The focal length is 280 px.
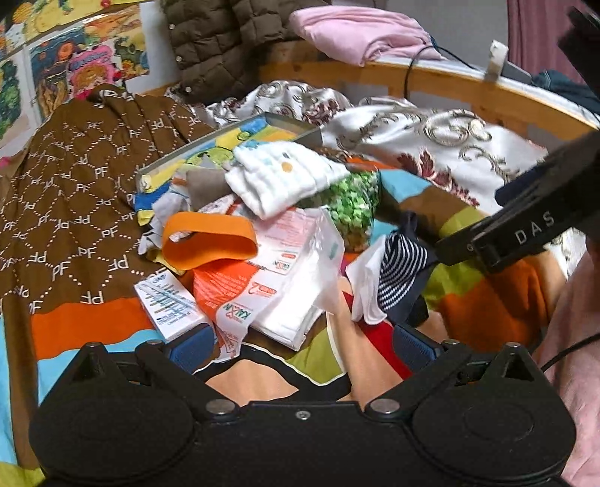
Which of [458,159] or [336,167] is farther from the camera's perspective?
[458,159]

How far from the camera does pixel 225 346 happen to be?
252 mm

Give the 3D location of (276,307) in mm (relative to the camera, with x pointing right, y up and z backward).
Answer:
(-24, -43, -244)

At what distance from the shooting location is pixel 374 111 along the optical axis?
18.24 inches

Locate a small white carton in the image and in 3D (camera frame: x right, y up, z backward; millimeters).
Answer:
(169, 304), at (-146, -50, -277)

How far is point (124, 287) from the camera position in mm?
322

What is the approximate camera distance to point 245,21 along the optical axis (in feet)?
1.96

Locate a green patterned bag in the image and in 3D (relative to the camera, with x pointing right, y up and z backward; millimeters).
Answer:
(353,210), at (59, 58, -331)

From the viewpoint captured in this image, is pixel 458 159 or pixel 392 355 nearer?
pixel 392 355

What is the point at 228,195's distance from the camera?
0.34 metres

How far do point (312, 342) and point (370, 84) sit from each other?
582 mm

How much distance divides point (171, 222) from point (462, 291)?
302 millimetres

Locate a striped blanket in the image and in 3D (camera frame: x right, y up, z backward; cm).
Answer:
[86,322], at (-25.1, -7.4, -24.6)

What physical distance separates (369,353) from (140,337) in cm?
23.9

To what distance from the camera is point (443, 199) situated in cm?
31.4

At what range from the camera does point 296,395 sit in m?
0.22

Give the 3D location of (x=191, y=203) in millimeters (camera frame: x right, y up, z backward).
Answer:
(-165, 80, -385)

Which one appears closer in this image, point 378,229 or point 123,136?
point 378,229

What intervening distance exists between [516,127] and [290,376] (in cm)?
52.6

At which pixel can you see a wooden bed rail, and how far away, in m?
(431, 82), 0.444 m

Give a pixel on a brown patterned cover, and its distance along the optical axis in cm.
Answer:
(75, 180), 44.7 cm

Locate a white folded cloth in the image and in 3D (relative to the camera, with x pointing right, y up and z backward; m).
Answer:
(285, 180), at (-0.020, 0.084, -0.296)

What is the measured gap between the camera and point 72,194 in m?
0.42
